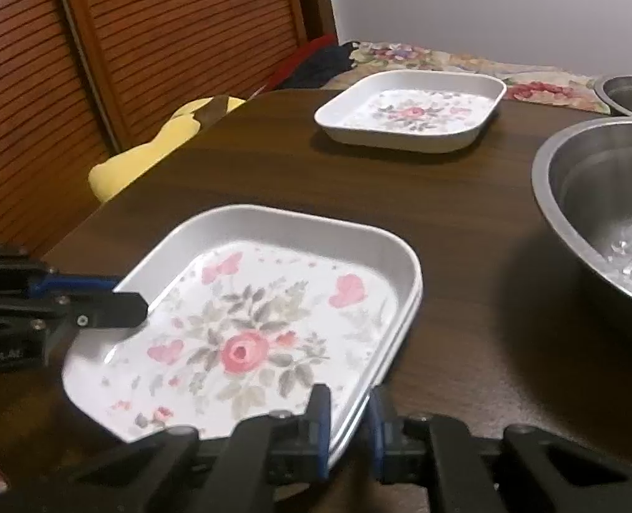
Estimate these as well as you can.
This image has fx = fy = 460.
Q: Along the viewing direction, how far away is the point at column 258, row 224? Tell me briefly.
A: Roughly 23.1 cm.
Q: What is the depth value of the point at column 112, row 365? Tell me briefly.
A: Close to 20.0 cm.
Q: Out of the point at column 382, row 40 and the point at column 596, row 234, which one is the farther away? Answer in a sentence.
A: My answer is the point at column 382, row 40.
Q: Would you say the point at column 369, row 88 sits under 20 cm away from the camera?
A: no
Q: Is the point at column 312, row 330 more distant from the camera than 10 cm?
A: yes
Q: What distance separates the point at column 112, row 365 from the point at column 596, row 234? Tell me briefly.
A: Approximately 25.6 cm.
Q: How far away does the point at column 525, row 217 sit from the point where this was shot? Tell me briefly.
A: Approximately 25.7 cm.
